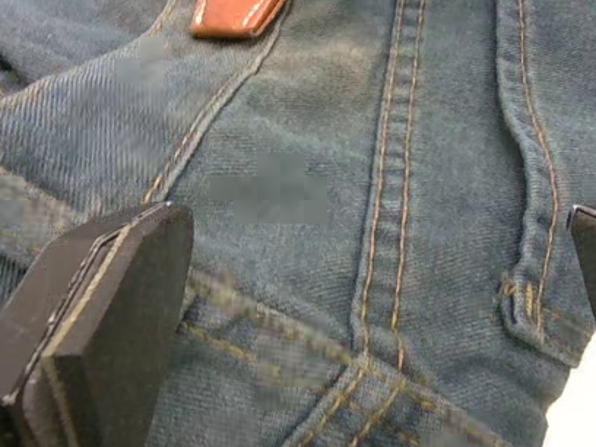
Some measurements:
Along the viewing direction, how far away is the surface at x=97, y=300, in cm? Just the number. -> 7
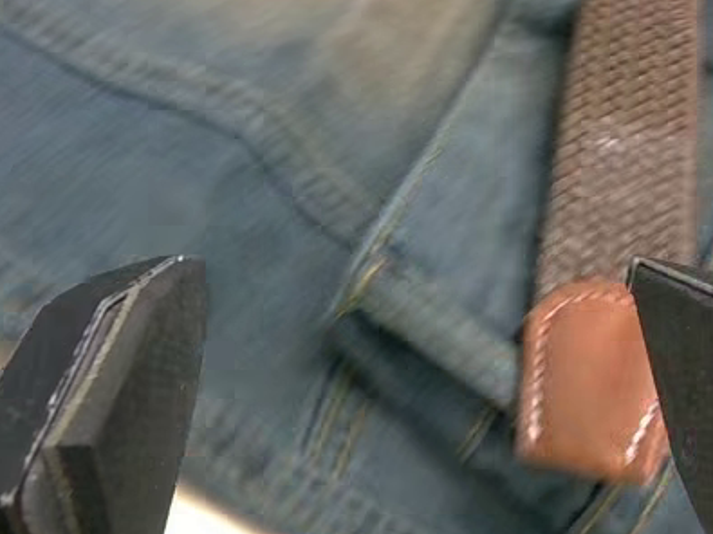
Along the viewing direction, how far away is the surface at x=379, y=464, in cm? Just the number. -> 16
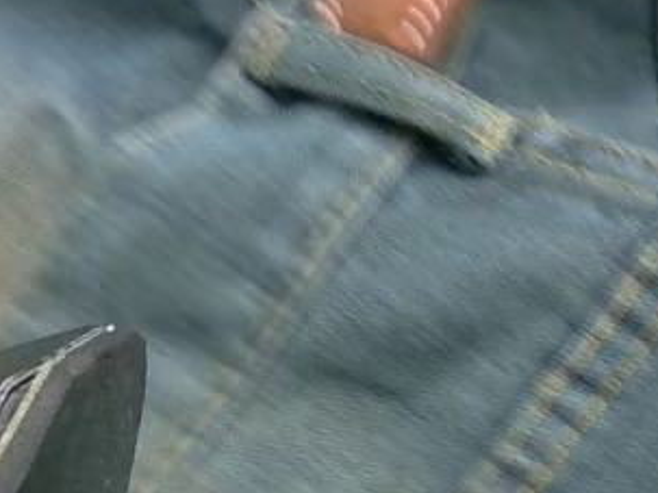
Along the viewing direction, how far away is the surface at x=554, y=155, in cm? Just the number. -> 21
